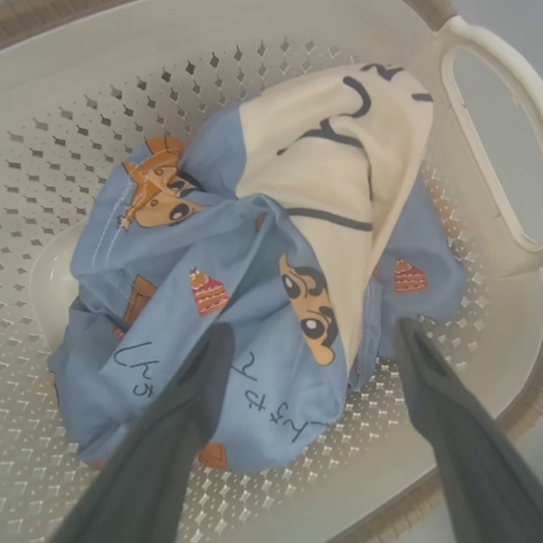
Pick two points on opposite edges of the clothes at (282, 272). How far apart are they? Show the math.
True size: about 22.0 cm
Endpoints: (68, 319), (445, 237)
Size in the image = sqrt((445 - 68)^2 + (319 - 237)^2) = 386 px
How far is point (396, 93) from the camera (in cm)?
12.7
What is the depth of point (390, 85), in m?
0.127
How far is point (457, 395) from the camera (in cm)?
7.5
